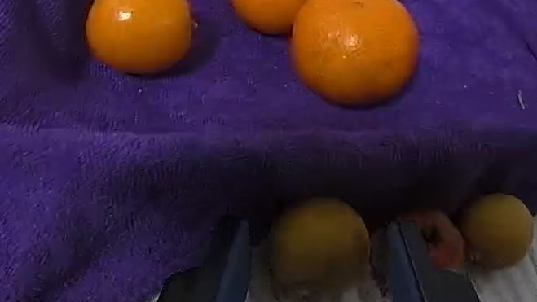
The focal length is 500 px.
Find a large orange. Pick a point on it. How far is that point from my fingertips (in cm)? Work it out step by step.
Where the fingertips would meet: at (317, 232), depth ≈ 13.1 cm
Large orange: at (355, 42), depth ≈ 15.7 cm
Forward = object depth - fingertip depth = 15.7 - 13.1 = 2.6 cm
Right of the fingertips ≈ 1.2 cm
Down from the fingertips ≈ -5.3 cm
Total distance = √(forward² + right² + down²) = √(2.6² + 1.2² + (-5.3)²) = 6.0 cm
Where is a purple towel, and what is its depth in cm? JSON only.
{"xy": [56, 186], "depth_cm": 9.4}
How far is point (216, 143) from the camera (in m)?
0.111
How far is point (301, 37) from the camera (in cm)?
16.3
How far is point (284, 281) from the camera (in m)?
0.121
